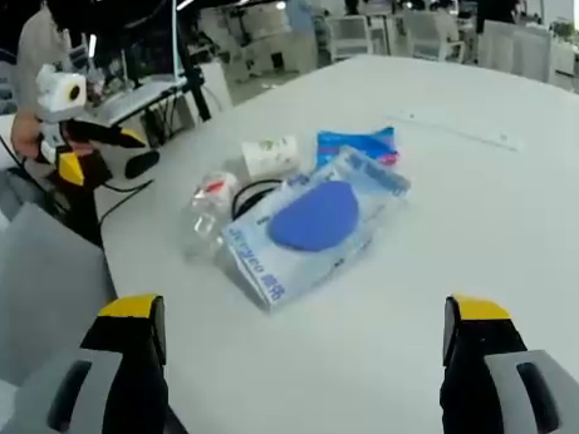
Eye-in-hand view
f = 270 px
**Find the distance between point [368, 284] and the camera.**
0.246 m.

**Find the distance between point [258, 47] and the camera.**
4.121 m.

**Find the distance between point [124, 310] and the camera.**
0.086 m.

**Find the distance between point [266, 221] and the camera.**
0.303 m.

